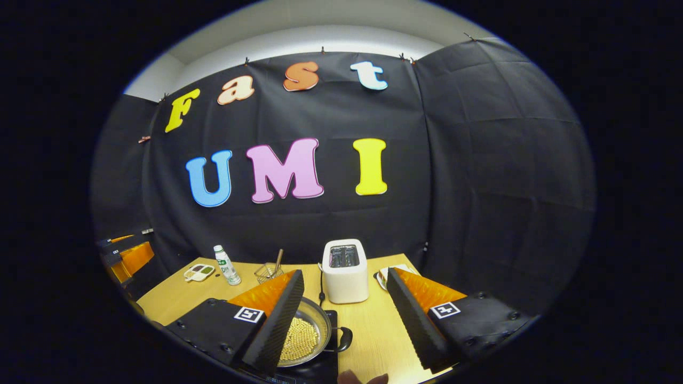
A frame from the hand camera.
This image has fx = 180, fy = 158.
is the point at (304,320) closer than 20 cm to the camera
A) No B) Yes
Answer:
A)
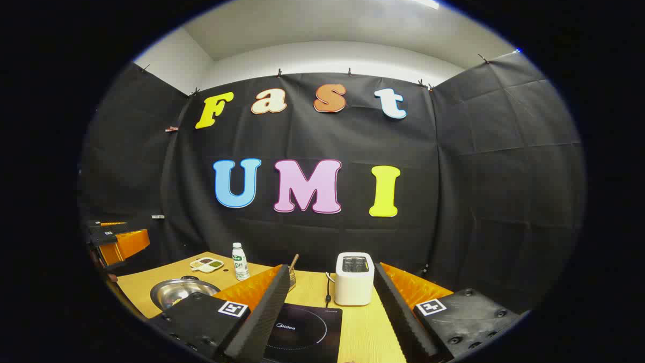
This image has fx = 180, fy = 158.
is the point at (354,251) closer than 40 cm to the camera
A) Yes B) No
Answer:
B)
